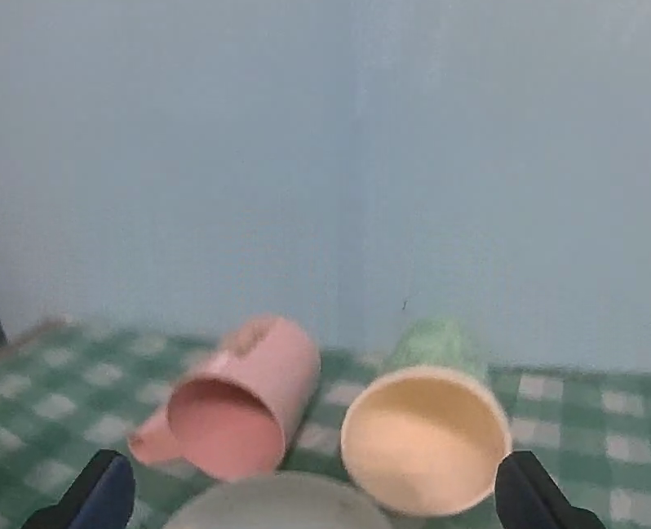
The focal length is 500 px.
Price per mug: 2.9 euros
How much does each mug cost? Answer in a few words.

2.9 euros

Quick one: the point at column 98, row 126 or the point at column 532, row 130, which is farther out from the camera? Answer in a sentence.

Of the point at column 532, row 130 and the point at column 98, row 126, the one sitting further away is the point at column 98, row 126.

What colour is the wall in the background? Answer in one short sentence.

The wall is light blue.

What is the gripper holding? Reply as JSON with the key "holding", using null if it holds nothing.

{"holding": null}

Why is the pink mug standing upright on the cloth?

The pink mug isn't upright; it is lying on its side with its opening towards the camera.

